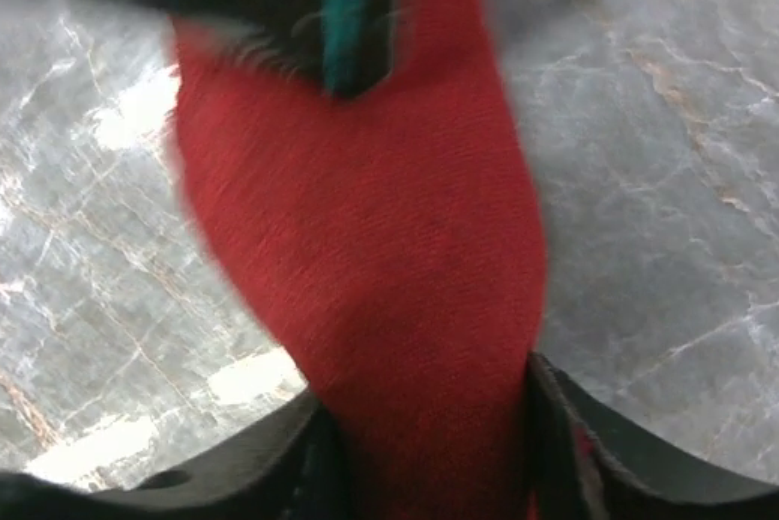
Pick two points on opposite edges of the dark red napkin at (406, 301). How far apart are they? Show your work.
Physical size ≈ 5.9 cm
Edges: (272, 334), (544, 268)
Size in the image = √((544 - 272)² + (334 - 268)²) = 280 px
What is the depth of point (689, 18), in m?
0.131
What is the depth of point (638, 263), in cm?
14.6
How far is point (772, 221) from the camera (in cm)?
14.3
